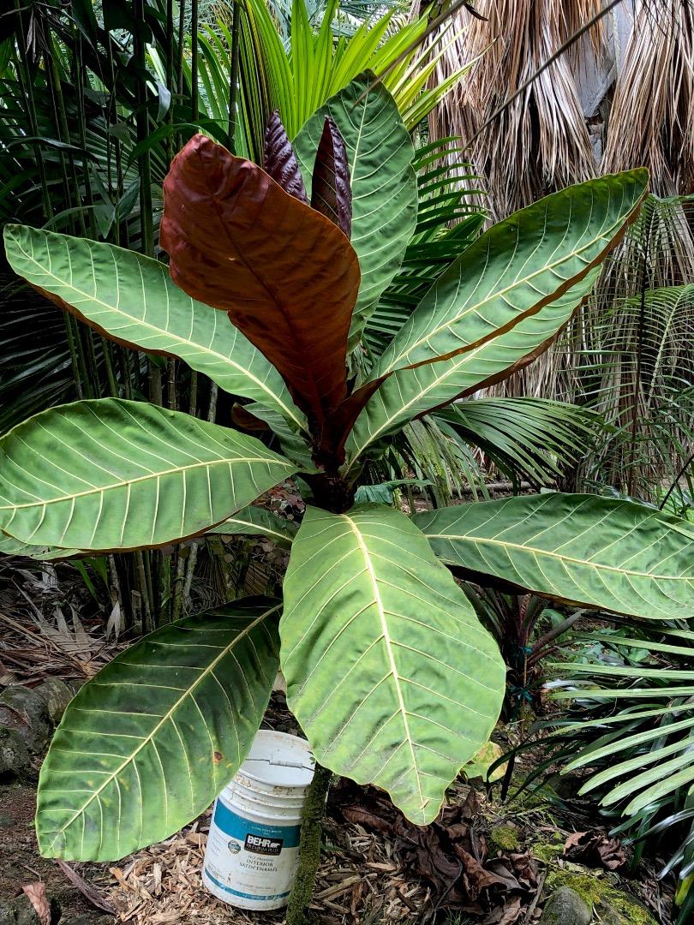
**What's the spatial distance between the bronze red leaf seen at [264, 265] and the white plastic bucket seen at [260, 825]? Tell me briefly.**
Just about 147cm.

